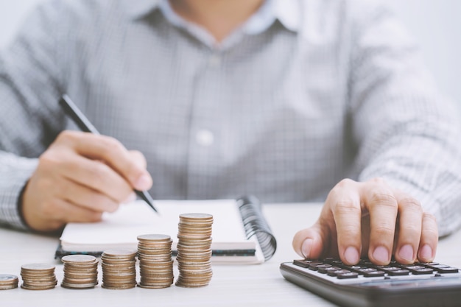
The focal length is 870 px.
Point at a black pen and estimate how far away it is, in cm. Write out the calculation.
Position in the image: (91, 129)
Edges: (62, 96), (157, 211)
Span in the image = √((157 - 62)² + (211 - 96)²) = 149 px
Physical span ≈ 12.4 cm
Depth = focal length · physical span / span in the image = 870 · 12.4 / 149 = 72.4 cm
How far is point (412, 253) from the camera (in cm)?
55.1
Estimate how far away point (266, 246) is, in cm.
63.1
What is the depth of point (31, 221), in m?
0.71
